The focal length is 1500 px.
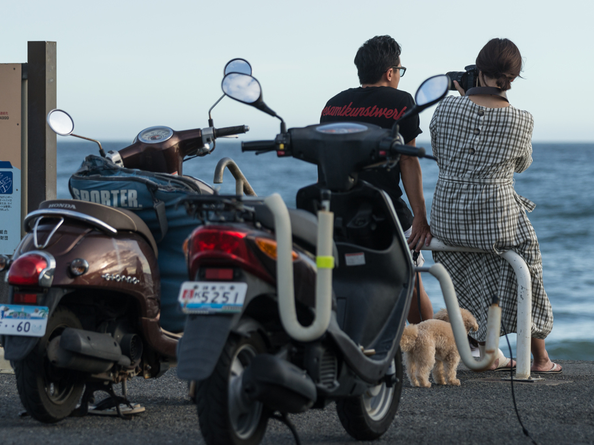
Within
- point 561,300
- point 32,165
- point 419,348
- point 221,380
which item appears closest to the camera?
point 221,380

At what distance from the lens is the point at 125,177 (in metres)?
7.62

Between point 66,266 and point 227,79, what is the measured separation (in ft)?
3.54

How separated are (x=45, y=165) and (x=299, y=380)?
20.9ft

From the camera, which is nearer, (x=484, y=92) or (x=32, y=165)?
(x=484, y=92)

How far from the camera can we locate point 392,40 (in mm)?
9315

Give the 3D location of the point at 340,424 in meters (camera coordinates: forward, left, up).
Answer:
(7.40, -0.21, -1.00)

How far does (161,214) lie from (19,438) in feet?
5.15

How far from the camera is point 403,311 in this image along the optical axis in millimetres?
6564

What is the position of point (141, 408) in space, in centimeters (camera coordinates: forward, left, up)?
(767, 79, -95)

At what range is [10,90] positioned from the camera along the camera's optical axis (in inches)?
442

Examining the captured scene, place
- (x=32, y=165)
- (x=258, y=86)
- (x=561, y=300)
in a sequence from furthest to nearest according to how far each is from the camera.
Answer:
(x=561, y=300), (x=32, y=165), (x=258, y=86)

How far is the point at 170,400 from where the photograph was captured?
8544 mm

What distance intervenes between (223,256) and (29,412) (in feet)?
6.77

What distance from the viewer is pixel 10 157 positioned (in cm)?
1124

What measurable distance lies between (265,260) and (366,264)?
141 cm

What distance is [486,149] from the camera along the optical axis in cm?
938

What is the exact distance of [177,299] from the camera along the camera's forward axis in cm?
775

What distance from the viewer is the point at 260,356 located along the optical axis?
510 cm

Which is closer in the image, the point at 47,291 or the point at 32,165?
the point at 47,291

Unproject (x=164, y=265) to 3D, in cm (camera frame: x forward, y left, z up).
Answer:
(783, 69, -23)

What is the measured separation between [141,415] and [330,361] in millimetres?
2247

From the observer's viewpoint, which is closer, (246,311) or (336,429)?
(246,311)
